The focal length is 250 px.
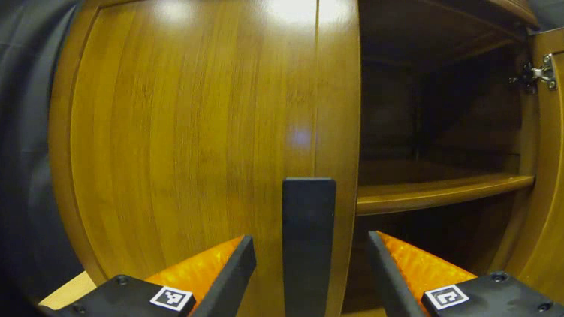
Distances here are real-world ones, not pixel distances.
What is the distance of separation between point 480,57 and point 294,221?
38.8 centimetres

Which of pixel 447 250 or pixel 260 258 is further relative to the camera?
pixel 447 250

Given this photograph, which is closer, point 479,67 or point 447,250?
point 479,67

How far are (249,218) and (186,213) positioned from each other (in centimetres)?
4.9

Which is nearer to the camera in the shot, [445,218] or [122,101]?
[122,101]

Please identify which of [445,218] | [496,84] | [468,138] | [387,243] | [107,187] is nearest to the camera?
[387,243]

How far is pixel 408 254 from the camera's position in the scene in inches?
4.37

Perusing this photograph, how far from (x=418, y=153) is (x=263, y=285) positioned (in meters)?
0.457

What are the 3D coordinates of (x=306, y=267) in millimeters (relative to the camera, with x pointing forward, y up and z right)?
(147, -85, 14)

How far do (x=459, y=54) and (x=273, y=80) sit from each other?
0.331 metres

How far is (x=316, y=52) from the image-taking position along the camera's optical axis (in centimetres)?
15.7

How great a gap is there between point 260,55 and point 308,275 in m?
0.177

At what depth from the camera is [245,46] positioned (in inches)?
6.02

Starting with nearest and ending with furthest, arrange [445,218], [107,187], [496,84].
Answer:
[107,187], [496,84], [445,218]

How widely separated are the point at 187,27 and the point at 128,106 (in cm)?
8.1

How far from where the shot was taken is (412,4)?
0.536 ft

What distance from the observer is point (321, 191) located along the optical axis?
13.8 centimetres

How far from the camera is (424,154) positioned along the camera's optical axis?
0.458 meters

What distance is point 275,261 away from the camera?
7.12 inches

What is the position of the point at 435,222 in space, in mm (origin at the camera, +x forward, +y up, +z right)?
(423, -169, 318)

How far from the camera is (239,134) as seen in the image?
0.163 meters

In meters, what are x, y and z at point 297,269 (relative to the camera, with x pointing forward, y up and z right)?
(0.147, -0.086, 0.008)

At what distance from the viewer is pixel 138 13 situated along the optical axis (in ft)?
0.460
